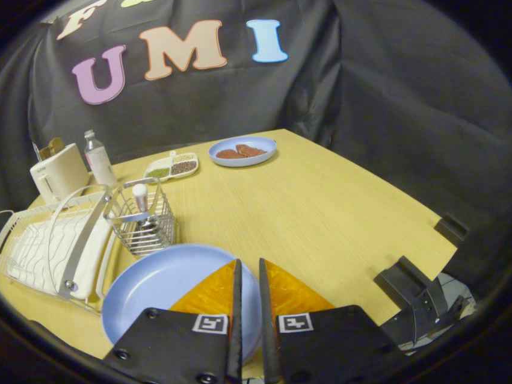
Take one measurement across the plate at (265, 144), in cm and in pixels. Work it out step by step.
True size ~ 19.3 cm
Edge pixels: (210, 156), (276, 145)
Size in pixels = sqrt((276 - 210)**2 + (156 - 145)**2) = 67 px
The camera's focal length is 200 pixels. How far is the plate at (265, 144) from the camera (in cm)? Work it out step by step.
Depth = focal length * true size / size in pixels = 200 * 19.3 / 67 = 57.6 cm
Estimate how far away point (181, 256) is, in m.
0.208
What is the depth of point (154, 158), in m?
0.617
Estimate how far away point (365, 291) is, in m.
0.187
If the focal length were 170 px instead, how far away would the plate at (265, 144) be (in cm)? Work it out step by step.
Depth = focal length * true size / size in pixels = 170 * 19.3 / 67 = 49.0 cm
